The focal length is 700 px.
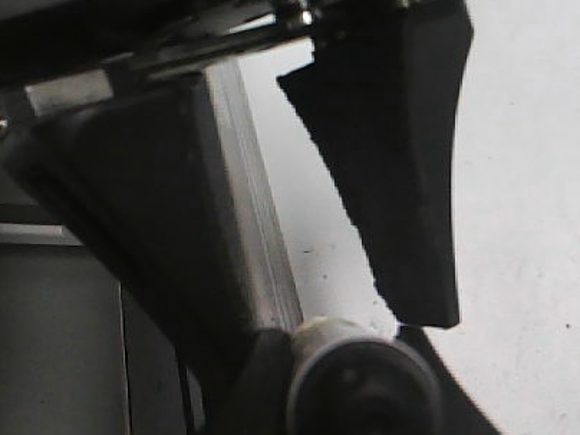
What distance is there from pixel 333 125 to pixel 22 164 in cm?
7.1

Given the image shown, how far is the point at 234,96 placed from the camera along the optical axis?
14.60 inches

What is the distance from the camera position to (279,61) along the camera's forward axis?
14.70 inches

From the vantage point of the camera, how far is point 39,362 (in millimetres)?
1231

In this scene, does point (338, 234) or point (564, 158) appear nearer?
point (564, 158)

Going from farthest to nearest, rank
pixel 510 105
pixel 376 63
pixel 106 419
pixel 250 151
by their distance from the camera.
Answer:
pixel 106 419
pixel 250 151
pixel 510 105
pixel 376 63

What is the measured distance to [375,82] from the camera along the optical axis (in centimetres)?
14.8

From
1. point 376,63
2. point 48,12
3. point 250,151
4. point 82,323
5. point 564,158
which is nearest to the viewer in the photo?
point 48,12

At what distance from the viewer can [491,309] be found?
0.859 feet

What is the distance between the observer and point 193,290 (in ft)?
0.400

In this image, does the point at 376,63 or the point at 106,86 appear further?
the point at 376,63

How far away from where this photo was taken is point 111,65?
0.363ft

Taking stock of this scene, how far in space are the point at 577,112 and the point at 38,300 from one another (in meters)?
1.173

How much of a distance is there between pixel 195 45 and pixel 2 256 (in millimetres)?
1340

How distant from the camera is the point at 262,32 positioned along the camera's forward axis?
0.398 ft

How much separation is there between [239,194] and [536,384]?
16.0 cm

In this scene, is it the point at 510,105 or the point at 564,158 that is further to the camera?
the point at 510,105

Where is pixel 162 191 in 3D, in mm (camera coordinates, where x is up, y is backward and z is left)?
(4, -116, 20)

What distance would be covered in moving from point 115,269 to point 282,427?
0.053 metres

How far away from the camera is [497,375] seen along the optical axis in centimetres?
25.0

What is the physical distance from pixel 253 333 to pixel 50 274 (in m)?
1.271

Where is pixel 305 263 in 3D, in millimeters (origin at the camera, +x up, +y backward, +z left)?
(-20, -308, -7)

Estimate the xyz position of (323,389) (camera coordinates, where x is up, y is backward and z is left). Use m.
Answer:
(-0.020, -0.082, -0.004)
